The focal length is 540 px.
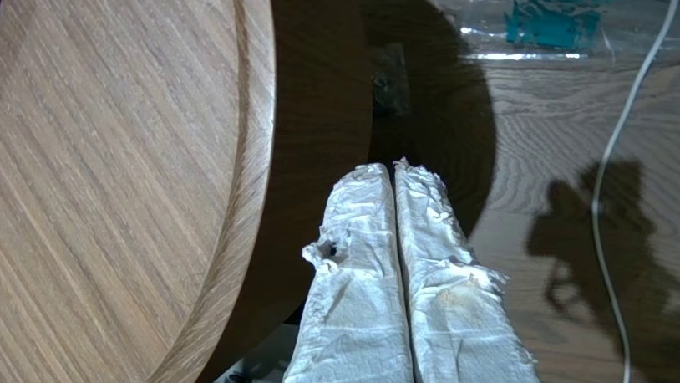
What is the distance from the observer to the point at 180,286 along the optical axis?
0.211m

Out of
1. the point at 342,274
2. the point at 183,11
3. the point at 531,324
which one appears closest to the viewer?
the point at 342,274

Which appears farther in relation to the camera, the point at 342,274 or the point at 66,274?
the point at 66,274

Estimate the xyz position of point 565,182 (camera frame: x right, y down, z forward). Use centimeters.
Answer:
(30.9, -1.1, 73.4)

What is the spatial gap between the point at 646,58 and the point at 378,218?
0.677 metres

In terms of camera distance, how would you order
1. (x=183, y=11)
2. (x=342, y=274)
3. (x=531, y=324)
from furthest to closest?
(x=531, y=324)
(x=183, y=11)
(x=342, y=274)

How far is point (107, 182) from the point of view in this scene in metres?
0.218

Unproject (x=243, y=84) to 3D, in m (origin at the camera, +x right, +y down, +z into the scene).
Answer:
(-0.035, -0.038, 0.193)

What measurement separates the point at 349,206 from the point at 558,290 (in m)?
0.734

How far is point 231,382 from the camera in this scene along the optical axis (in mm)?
577

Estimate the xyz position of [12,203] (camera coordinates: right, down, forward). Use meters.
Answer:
(-0.143, 0.005, 0.233)

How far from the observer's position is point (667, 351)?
2.386 ft

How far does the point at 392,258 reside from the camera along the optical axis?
93 mm

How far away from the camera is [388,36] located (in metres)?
0.775

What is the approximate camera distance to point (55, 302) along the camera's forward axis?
23.2cm

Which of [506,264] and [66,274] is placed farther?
[506,264]

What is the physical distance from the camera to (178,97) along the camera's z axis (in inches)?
8.05

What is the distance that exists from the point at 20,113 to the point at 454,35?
626mm

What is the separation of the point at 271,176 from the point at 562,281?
0.668 meters

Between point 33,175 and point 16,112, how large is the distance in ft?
0.090

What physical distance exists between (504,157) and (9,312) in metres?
0.646

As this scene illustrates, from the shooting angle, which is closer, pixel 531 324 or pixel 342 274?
pixel 342 274

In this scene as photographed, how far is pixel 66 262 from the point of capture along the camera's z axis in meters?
0.228
